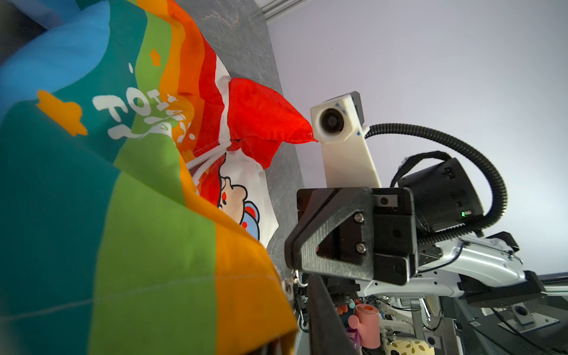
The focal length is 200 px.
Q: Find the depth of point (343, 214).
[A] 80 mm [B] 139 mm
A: B
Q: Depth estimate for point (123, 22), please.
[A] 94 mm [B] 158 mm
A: B
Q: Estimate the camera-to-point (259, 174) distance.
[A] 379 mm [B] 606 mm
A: A
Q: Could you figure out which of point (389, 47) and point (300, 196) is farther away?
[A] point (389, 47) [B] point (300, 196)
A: A
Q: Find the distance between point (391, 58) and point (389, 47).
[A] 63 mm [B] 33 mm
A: B
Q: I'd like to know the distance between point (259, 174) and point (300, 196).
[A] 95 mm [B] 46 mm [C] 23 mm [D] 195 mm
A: D
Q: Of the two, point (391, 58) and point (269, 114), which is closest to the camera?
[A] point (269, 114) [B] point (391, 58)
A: A
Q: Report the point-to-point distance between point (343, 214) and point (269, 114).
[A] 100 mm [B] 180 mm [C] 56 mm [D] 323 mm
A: D
